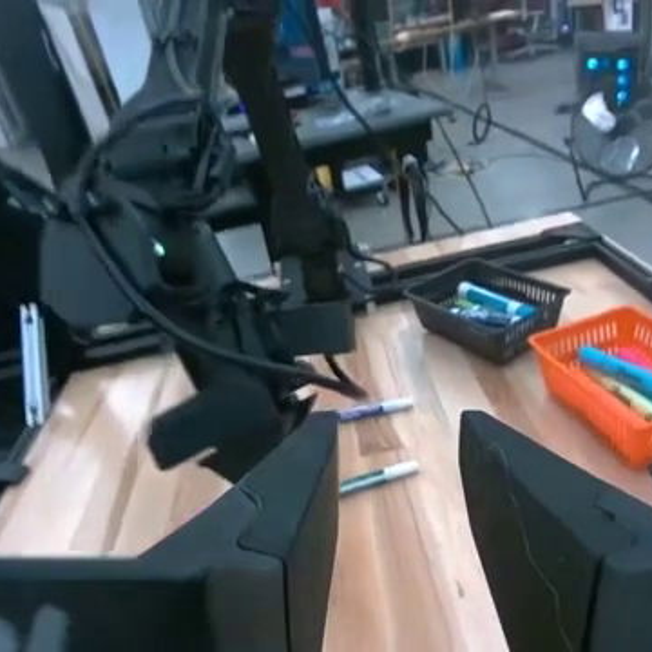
In the camera's picture, would you move the gripper up or down to point at the marker seen at x=402, y=469?
A. up
B. down
B.
How far is it, along the gripper's heading, from the fingertips to the marker seen at x=402, y=469?
A. 19.5 centimetres
B. 33.3 centimetres
B.
Please give the horizontal and the vertical move that line up the jaws with the orange basket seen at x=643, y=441.
A. left by 21.2 centimetres, then down by 17.4 centimetres
B. right by 21.2 centimetres, then up by 17.4 centimetres
C. right by 21.2 centimetres, then down by 17.4 centimetres
D. left by 21.2 centimetres, then up by 17.4 centimetres
C.
Identify whether the marker seen at x=402, y=469 is left or right of the gripper in the image.
A. right
B. left
A.
